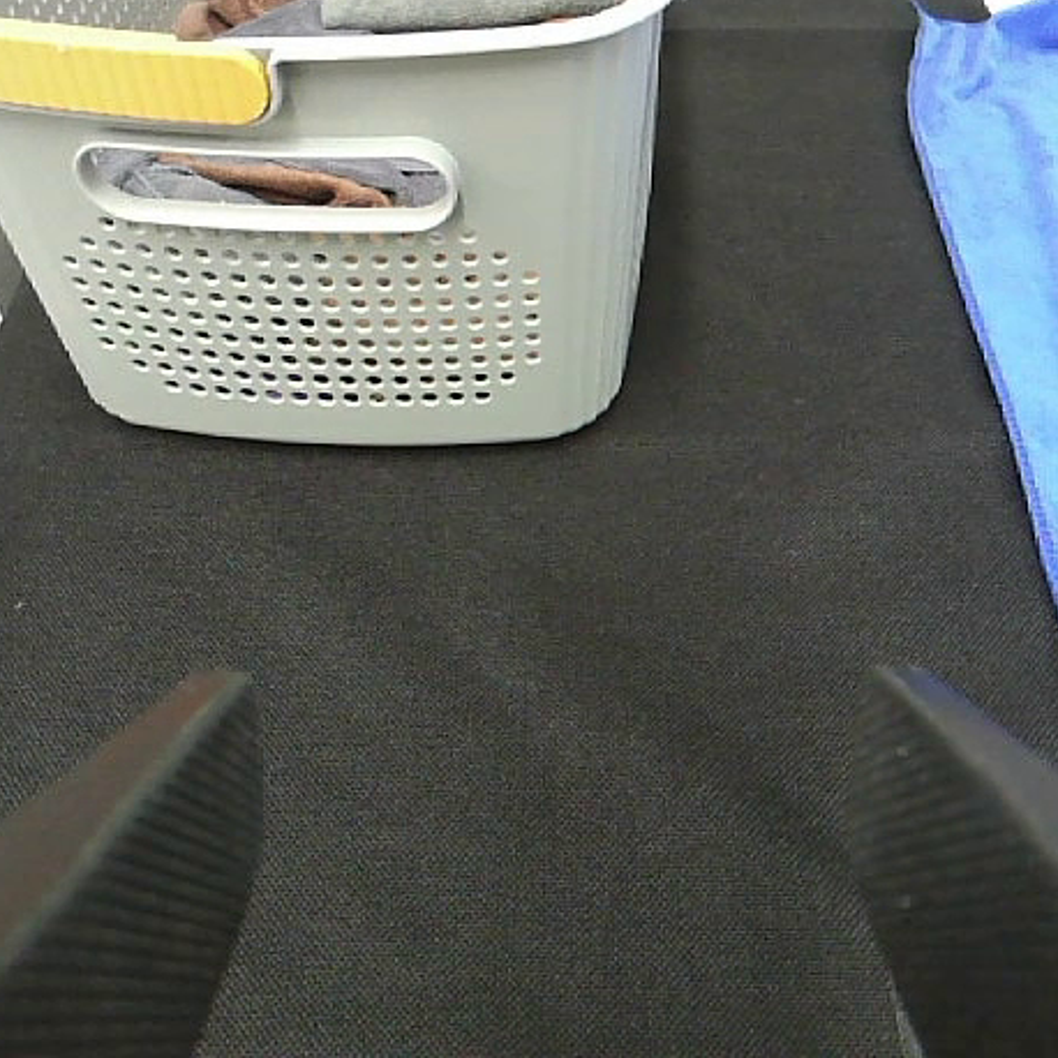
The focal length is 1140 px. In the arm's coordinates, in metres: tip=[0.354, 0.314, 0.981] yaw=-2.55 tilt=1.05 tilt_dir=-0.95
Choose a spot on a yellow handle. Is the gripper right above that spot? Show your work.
Yellow handle: pixel (75, 63)
Spot straight below the gripper: below the picture
Gap right in the picture ≈ -0.139 m
Gap up in the picture ≈ 0.242 m
Picture right, in the arm's axes = (cos(yaw), sin(yaw)) = (cos(-2.55), sin(-2.55)) = (-0.830, -0.558)
Picture up, in the arm's axes = (-sin(yaw), cos(yaw)) = (0.558, -0.830)
Move = gap right · picture right + gap up · picture up = -0.139 · (-0.830, -0.558) + 0.242 · (0.558, -0.830) = (0.250, -0.123) m
New position = tip + move = (0.354, 0.314) + (0.250, -0.123) = (0.604, 0.191) m
Length of the move = √(0.250² + (-0.123)²) = 0.279 m
Lined up (within 0.02 m)? 0.279 ≥ 0.02, so no
